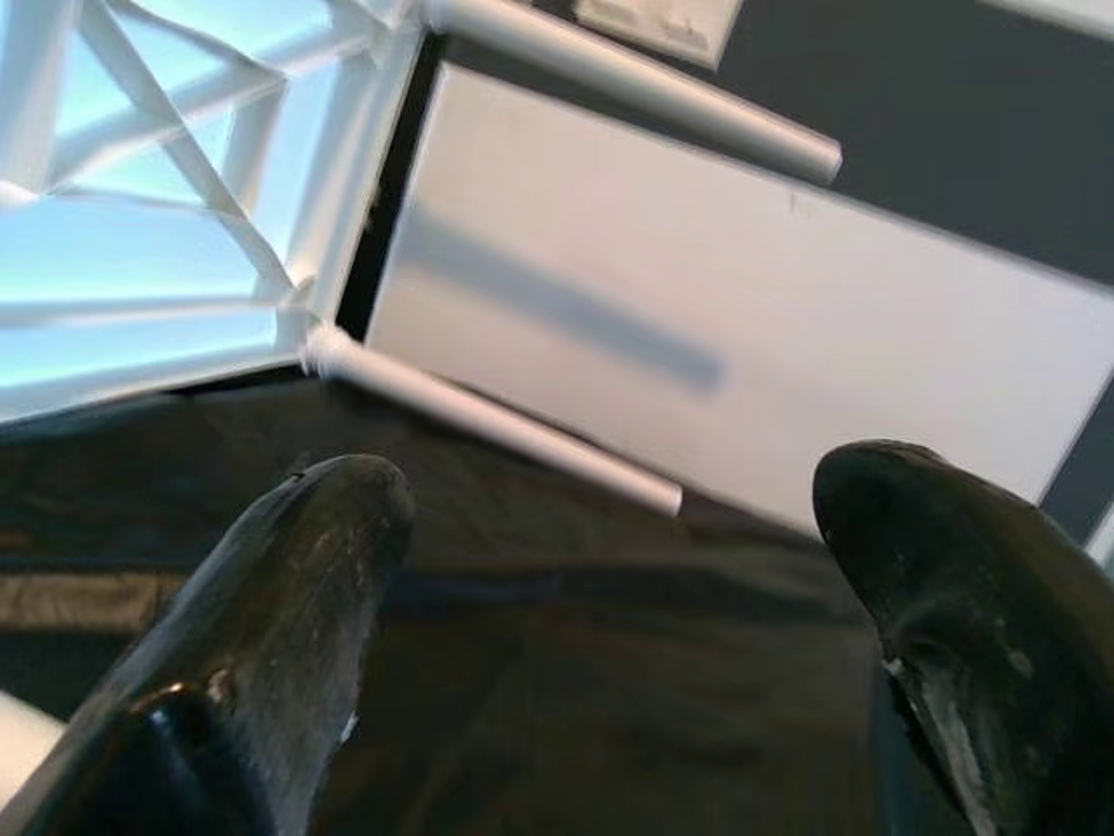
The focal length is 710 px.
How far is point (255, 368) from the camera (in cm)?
58.4
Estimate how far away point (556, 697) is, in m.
0.33
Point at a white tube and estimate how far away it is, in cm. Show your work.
Pixel: (335, 356)
Opposite edges: (307, 343), (680, 492)
Size in pixels = sqrt((680 - 307)**2 + (492 - 343)**2) = 402 px
Real size ~ 37.4 cm
Depth = focal length * real size / size in pixels = 710 * 37.4 / 402 = 66.1 cm
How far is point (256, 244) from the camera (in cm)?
51.9
